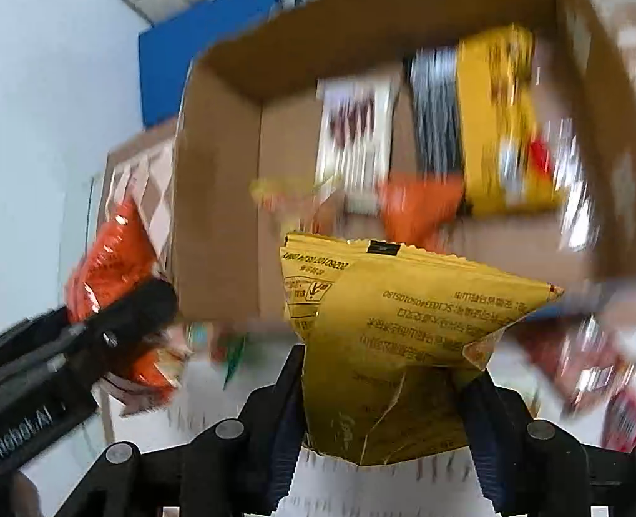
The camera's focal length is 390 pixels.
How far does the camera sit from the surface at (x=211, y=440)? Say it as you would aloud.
three inches
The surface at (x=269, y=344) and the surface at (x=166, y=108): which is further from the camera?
the surface at (x=166, y=108)
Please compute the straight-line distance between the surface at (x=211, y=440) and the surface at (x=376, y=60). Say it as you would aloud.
fifteen inches
